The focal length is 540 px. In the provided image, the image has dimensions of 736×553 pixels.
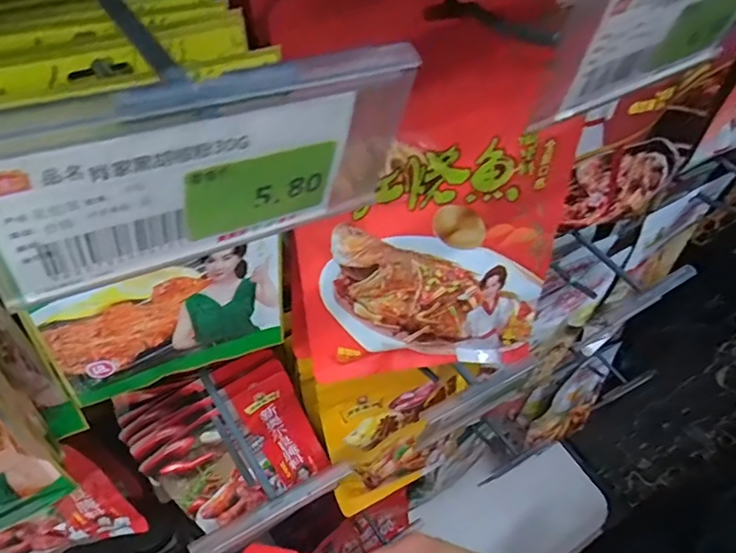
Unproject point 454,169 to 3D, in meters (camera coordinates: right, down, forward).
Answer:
(0.046, -0.056, 0.308)

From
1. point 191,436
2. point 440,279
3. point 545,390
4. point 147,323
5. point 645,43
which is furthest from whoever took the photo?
point 545,390

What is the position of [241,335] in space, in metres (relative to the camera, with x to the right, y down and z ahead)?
(-0.075, 0.036, 0.314)

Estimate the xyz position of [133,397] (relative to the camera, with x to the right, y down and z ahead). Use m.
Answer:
(-0.173, 0.090, 0.381)

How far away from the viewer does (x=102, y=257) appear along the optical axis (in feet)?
0.409

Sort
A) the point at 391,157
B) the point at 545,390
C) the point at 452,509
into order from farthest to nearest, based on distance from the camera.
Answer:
the point at 452,509
the point at 545,390
the point at 391,157

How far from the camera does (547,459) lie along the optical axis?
1005 mm

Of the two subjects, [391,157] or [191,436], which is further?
[191,436]

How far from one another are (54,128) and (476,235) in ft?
0.848

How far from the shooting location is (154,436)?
0.368m

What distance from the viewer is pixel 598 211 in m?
0.458

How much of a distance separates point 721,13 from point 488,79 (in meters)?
0.091

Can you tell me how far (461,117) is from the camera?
28.8 centimetres

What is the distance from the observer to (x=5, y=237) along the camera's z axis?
0.106 meters

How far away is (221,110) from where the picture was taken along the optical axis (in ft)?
0.374

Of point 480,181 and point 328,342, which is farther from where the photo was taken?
point 328,342

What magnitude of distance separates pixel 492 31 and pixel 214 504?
379mm

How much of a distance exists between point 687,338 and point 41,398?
769 millimetres

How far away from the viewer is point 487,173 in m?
0.313

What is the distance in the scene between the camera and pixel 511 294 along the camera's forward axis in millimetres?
361

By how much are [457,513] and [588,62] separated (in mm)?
1069

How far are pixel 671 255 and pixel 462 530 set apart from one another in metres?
0.698
